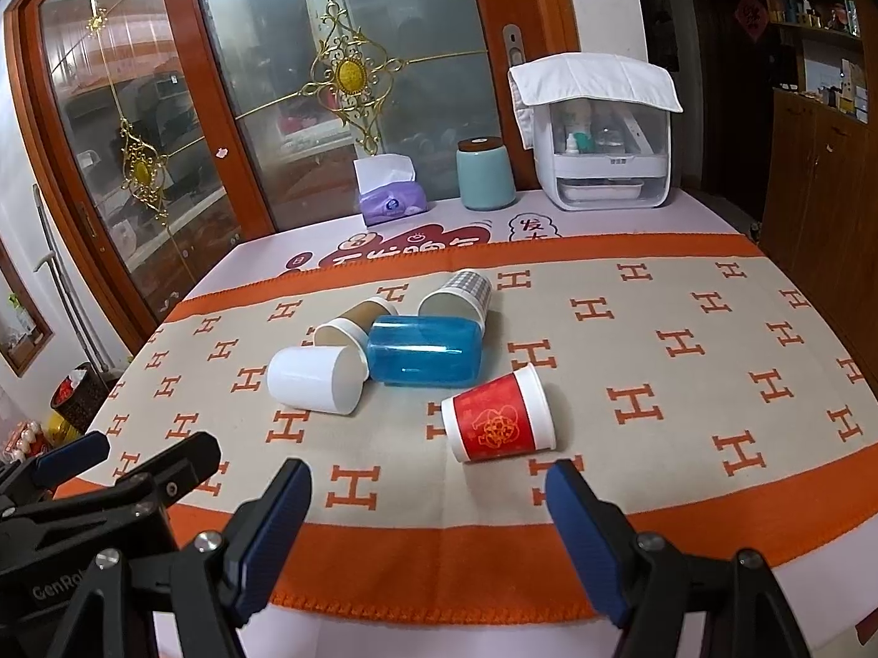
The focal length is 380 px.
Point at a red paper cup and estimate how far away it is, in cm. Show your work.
Position in the image: (500, 417)
Opposite edges: (447, 436), (548, 405)
Size in pixels = √((548 - 447)² + (436 - 405)²) = 106 px
True size ≈ 7.8 cm
Depth = focal length · true size / size in pixels = 380 · 7.8 / 106 = 28.0 cm
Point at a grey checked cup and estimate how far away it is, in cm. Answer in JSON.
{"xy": [458, 296], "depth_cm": 36.9}
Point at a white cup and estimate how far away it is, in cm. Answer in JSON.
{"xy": [315, 379], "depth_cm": 34.8}
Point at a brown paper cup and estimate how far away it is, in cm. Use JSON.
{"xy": [358, 320], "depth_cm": 38.5}
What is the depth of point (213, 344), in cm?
53.6
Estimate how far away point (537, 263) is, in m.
0.514
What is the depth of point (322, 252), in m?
0.699
